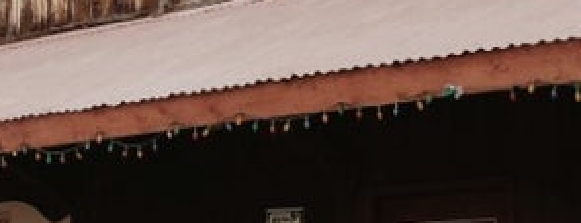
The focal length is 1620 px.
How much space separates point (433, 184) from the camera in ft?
25.3

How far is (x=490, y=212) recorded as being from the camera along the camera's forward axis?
296 inches

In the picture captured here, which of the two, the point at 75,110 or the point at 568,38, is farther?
the point at 75,110

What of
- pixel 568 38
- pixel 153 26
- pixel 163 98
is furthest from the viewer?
pixel 153 26

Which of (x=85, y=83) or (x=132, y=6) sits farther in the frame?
(x=132, y=6)

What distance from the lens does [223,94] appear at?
663cm

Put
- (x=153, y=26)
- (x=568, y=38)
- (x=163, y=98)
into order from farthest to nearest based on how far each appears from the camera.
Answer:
(x=153, y=26), (x=163, y=98), (x=568, y=38)

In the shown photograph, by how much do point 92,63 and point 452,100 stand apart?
1983 millimetres

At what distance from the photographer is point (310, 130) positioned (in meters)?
7.89

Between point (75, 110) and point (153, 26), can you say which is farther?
point (153, 26)

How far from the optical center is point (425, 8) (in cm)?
693

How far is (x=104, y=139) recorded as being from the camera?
7224 mm

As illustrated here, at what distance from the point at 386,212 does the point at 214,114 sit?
160cm

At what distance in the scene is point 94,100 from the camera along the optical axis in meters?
7.33

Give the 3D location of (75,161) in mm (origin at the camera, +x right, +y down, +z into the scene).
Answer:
(-1240, 287, 9475)

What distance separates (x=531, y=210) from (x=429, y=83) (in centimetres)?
156

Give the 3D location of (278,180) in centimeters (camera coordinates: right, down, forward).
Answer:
(-6, 36, 846)

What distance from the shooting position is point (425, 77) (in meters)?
5.98

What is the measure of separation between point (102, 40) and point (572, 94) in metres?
3.09

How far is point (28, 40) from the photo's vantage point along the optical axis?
1011 centimetres

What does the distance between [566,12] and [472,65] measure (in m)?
0.43

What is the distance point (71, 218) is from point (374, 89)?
12.7 ft

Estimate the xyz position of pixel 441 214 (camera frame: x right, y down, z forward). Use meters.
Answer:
(0.72, 0.49, 7.75)
